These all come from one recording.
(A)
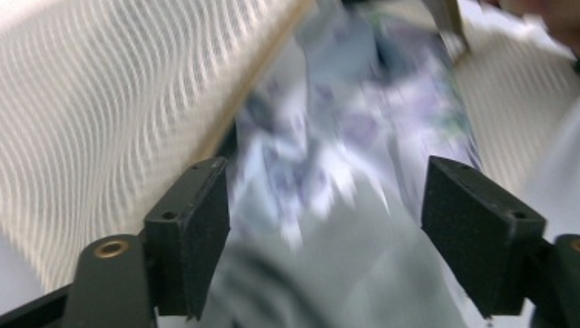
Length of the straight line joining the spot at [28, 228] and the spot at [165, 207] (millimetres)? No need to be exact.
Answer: approximately 129 mm
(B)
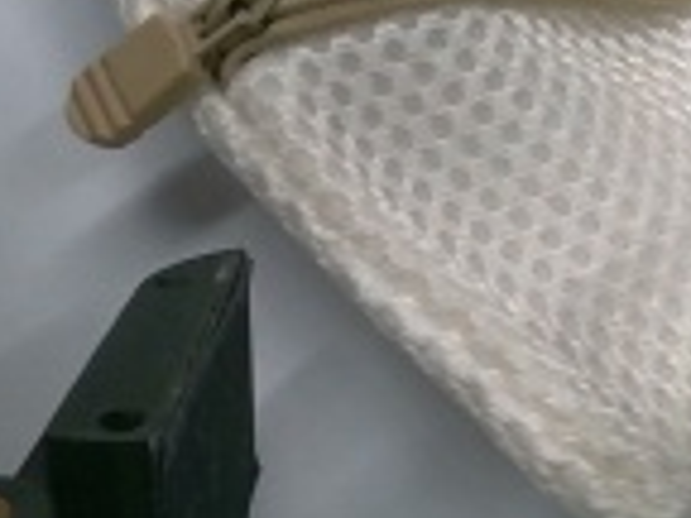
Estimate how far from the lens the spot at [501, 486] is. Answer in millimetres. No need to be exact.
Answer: approximately 115 mm
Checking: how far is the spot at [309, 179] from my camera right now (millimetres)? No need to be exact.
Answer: approximately 102 mm
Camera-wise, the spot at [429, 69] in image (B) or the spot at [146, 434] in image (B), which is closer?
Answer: the spot at [146, 434] in image (B)
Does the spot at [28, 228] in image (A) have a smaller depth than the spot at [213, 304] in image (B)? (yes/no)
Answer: no
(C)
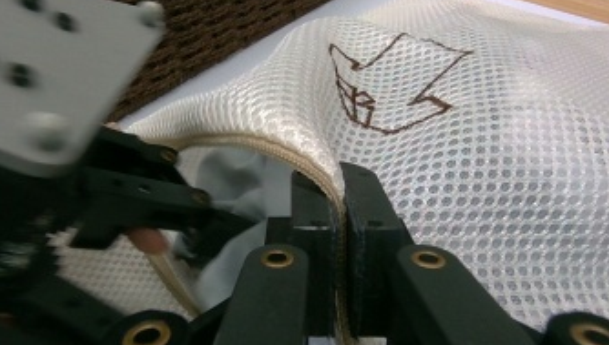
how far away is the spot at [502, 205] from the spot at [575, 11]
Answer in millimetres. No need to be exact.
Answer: approximately 318 mm
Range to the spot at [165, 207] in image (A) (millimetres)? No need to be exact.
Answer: approximately 74 mm
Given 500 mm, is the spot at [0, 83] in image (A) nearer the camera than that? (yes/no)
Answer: yes
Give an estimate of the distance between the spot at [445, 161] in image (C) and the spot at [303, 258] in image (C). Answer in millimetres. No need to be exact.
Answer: approximately 93 mm
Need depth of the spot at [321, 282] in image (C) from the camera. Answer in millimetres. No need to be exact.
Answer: approximately 79 mm
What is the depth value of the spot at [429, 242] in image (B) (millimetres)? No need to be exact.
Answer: approximately 102 mm
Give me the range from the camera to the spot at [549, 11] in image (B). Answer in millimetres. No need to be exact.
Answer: approximately 120 mm
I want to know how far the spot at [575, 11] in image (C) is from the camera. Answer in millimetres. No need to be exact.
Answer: approximately 352 mm
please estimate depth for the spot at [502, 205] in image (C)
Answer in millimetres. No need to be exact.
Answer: approximately 134 mm
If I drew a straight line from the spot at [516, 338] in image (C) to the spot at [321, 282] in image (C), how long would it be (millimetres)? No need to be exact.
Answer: approximately 36 mm
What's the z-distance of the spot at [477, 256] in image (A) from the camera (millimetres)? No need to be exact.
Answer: approximately 77 mm
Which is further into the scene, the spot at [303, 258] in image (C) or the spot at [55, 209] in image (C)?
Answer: the spot at [55, 209] in image (C)
